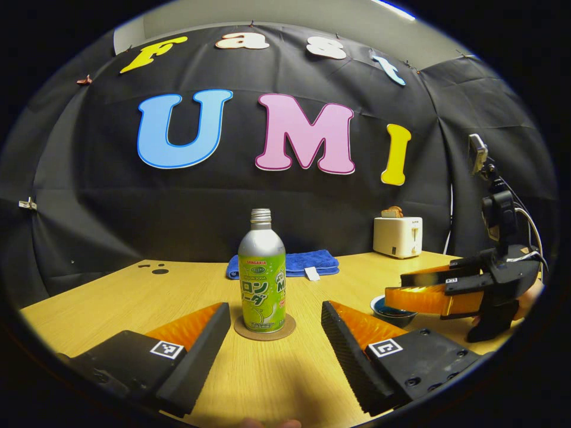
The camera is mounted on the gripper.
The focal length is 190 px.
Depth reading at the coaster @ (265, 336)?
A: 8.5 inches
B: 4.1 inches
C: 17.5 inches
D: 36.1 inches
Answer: A
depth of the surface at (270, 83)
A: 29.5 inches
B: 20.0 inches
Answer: B
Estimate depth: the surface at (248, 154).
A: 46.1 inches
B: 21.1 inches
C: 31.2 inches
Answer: B
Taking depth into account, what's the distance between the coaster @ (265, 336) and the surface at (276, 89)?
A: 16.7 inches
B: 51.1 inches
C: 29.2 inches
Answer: C
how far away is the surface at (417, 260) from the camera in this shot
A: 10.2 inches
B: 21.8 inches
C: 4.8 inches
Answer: B
